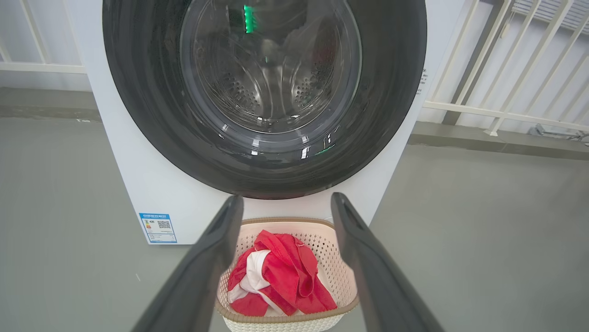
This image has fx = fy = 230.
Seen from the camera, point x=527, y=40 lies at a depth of 119.7 cm.
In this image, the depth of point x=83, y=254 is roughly 52.0 cm.
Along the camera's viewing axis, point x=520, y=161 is 150.9 cm out.
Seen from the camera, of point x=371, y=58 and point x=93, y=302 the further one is point x=93, y=302.
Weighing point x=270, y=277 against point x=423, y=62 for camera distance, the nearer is point x=423, y=62.
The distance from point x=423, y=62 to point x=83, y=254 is 85.2 cm.
